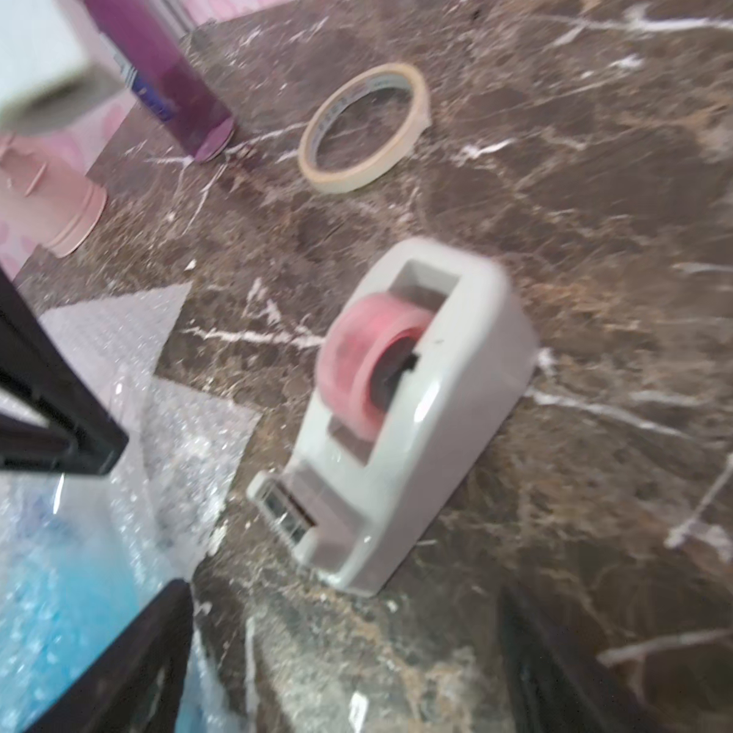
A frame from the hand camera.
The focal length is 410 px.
- the bubble wrap at <29, 561> depth along approach from the fingertips: 6.2cm
- offset from gripper axis to the white tape dispenser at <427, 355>: right by 2.6cm; up by 3.4cm
- pre-approach end effector alignment for the pale masking tape roll at <391, 74>: right by 3.1cm; up by 12.8cm
- the white tape dispenser forward distance from tips along the gripper's pointing direction: 5.4cm
